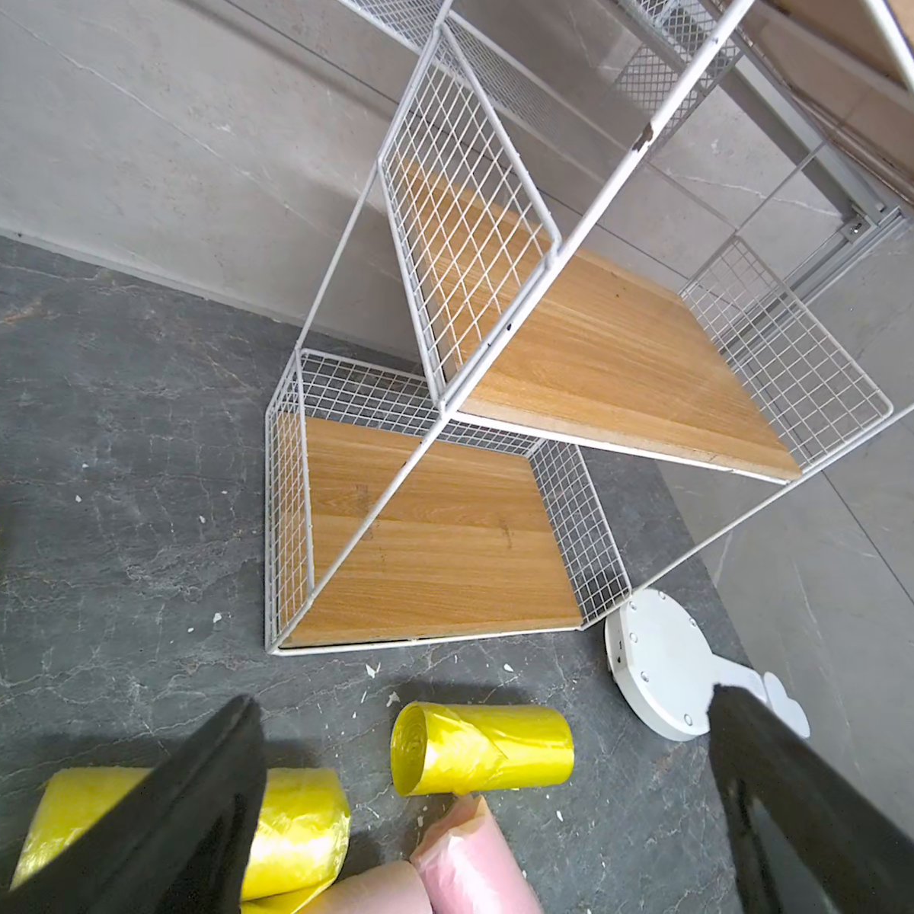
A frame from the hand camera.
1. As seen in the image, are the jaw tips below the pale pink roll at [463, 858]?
No
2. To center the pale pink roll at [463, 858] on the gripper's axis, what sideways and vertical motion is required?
Left 15 mm, down 254 mm
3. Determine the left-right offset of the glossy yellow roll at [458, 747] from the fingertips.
Left 20 mm
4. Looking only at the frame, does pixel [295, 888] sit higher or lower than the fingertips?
Lower
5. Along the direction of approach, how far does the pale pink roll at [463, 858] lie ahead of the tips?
101 mm
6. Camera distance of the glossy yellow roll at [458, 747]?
325 mm
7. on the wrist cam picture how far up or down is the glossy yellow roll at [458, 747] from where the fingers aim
Down 224 mm
